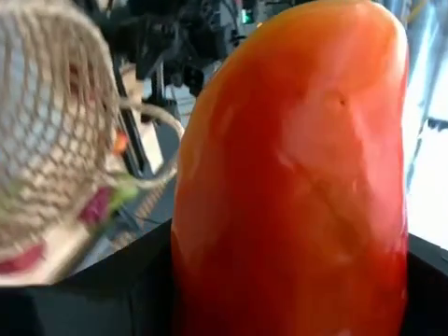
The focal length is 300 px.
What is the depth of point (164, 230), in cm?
8.7
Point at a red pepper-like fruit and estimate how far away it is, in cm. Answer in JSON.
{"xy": [290, 232], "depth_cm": 6.2}
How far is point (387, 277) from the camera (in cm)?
6.6
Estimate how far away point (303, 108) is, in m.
0.064
